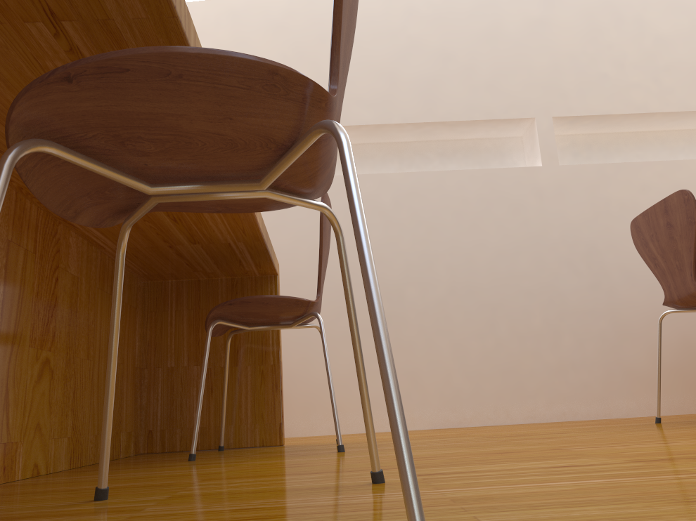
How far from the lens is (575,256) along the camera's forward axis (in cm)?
295

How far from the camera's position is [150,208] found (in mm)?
724

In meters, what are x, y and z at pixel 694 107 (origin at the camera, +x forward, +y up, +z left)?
(3.15, 0.77, -1.75)

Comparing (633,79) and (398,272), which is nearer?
(398,272)

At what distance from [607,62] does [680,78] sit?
14.7 inches

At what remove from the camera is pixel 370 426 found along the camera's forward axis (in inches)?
32.2

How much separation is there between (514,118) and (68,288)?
2.35 metres

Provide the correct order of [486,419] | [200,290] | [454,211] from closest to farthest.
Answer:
[200,290] → [486,419] → [454,211]

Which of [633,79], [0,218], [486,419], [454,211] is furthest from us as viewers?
[633,79]

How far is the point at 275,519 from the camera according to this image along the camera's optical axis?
1.87 feet

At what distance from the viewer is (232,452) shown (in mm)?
1767

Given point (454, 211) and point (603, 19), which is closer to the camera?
point (454, 211)

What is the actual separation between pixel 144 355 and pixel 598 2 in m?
2.87

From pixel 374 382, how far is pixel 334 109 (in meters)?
2.27

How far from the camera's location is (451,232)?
296cm

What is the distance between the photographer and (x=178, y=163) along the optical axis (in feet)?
2.11

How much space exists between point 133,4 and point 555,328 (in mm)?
2535

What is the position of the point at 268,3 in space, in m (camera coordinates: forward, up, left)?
(3.23, 1.34, 0.41)

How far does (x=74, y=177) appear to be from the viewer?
2.16ft

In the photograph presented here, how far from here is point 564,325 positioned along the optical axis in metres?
2.86

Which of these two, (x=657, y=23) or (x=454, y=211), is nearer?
(x=454, y=211)

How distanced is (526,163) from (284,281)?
1428 mm

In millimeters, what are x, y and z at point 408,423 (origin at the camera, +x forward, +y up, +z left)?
(2744, -716, -267)
